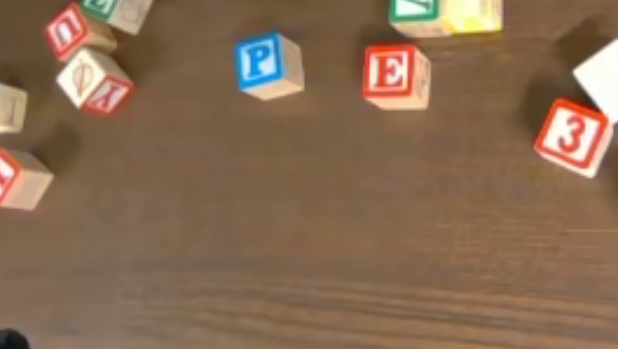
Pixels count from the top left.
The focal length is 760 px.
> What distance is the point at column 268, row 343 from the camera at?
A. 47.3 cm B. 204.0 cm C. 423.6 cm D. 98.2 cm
A.
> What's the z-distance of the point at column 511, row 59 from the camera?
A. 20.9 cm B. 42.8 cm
B.
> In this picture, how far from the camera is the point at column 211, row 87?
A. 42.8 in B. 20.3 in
B.
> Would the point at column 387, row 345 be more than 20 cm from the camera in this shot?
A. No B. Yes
B.
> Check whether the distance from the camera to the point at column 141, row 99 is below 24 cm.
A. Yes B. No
B.
